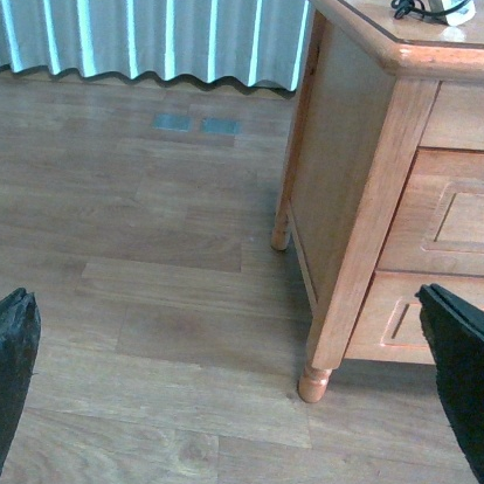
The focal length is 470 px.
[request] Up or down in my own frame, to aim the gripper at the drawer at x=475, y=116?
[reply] Down
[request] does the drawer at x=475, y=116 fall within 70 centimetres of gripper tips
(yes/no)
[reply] Yes
